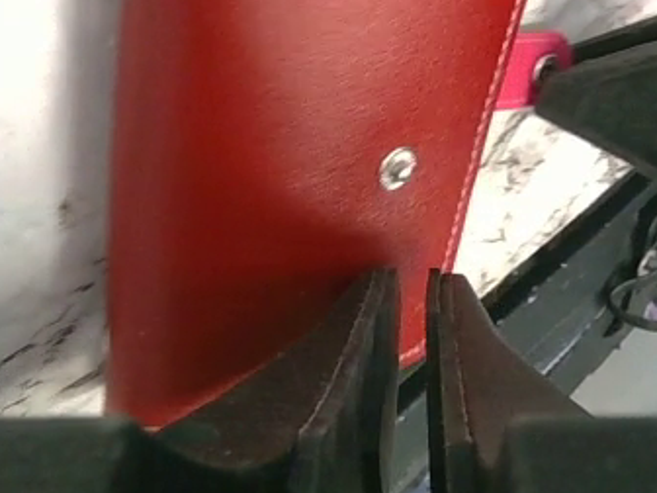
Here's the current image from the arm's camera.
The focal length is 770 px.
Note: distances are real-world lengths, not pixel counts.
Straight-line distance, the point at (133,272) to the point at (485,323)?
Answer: roughly 5.9 cm
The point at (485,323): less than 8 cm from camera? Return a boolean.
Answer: false
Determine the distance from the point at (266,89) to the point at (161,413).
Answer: roughly 6.6 cm
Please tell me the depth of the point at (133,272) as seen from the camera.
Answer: roughly 13.3 cm
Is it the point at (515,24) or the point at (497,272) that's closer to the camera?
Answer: the point at (515,24)
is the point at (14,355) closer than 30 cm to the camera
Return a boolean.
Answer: true
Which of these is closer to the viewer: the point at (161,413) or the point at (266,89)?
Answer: the point at (266,89)
